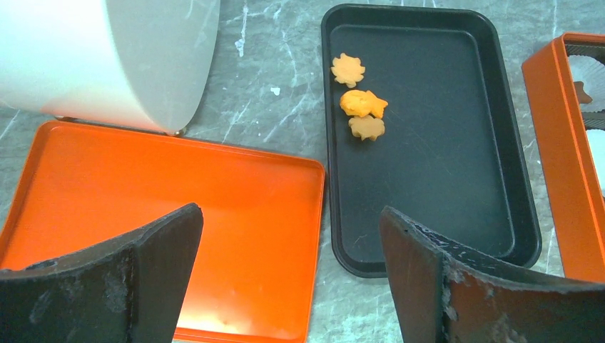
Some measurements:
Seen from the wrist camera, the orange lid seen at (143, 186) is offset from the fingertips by 0.172 metres to the left.
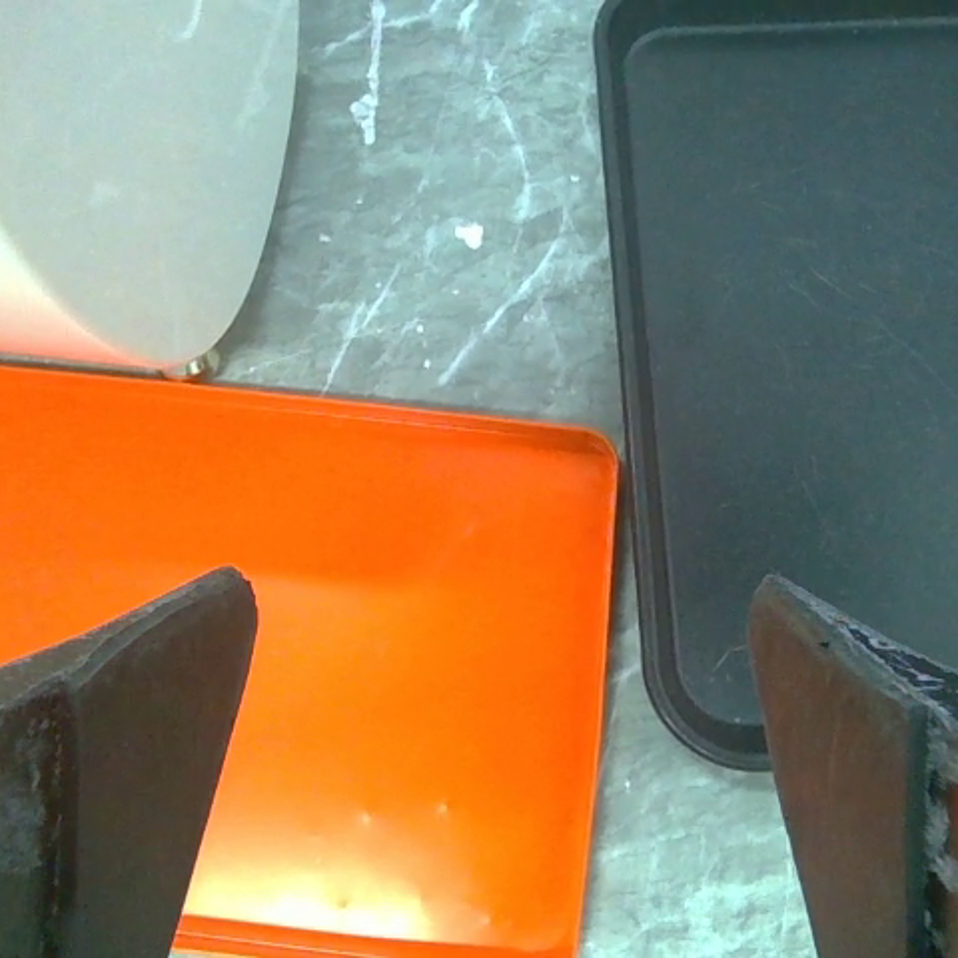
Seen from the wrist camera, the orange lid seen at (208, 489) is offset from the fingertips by 0.126 metres to the left.
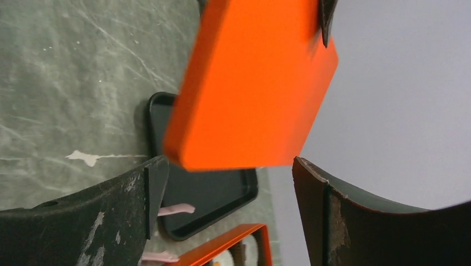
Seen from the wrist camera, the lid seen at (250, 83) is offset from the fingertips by 0.014 metres to the right.
